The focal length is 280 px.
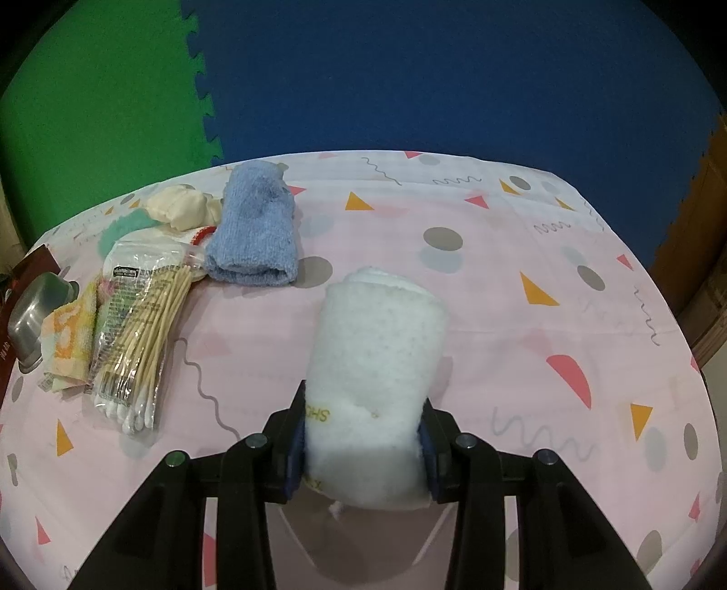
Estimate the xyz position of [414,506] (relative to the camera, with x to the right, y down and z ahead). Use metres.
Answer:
(0.018, 0.061, 0.071)

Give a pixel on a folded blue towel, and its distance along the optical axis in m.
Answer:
(254, 231), 0.159 m

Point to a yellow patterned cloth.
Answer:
(68, 331)

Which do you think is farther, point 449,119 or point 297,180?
point 449,119

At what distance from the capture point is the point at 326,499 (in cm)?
9.5

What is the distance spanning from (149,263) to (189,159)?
1.028ft

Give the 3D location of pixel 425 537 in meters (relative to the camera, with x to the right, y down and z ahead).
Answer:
(0.027, 0.090, 0.083)

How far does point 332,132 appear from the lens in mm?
323

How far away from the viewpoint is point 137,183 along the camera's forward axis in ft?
1.120

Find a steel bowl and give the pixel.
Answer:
[33, 308]

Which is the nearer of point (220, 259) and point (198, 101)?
point (220, 259)

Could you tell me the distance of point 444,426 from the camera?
8.3 centimetres

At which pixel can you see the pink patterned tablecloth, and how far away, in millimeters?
[523,253], 195 millimeters

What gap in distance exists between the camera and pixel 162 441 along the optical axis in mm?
105

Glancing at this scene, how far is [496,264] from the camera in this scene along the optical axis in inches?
7.28

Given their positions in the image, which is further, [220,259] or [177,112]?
[177,112]

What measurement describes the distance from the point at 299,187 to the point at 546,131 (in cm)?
37.5

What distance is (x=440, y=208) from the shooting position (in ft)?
0.775

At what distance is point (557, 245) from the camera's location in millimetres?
207

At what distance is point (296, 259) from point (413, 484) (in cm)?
14.3

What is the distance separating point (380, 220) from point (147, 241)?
0.187 metres

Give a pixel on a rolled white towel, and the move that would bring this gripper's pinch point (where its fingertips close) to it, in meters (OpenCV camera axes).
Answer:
(376, 345), offset (0.005, -0.026, -0.040)

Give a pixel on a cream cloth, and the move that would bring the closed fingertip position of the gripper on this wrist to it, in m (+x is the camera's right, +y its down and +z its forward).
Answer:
(181, 209), offset (-0.128, -0.111, 0.032)
